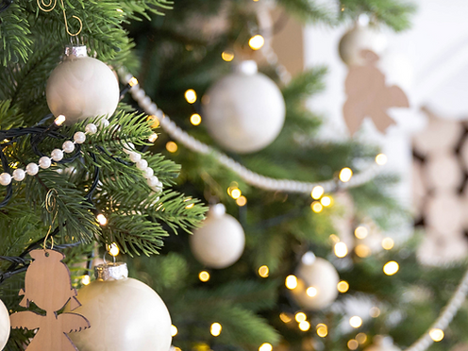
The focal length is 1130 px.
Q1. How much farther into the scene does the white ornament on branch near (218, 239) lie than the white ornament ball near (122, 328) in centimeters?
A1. 34.8 centimetres

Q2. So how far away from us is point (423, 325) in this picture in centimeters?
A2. 146.1 centimetres

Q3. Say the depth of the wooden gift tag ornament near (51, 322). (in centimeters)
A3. 82.6 centimetres

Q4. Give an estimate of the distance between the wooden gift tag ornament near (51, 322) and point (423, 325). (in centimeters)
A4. 72.8 centimetres

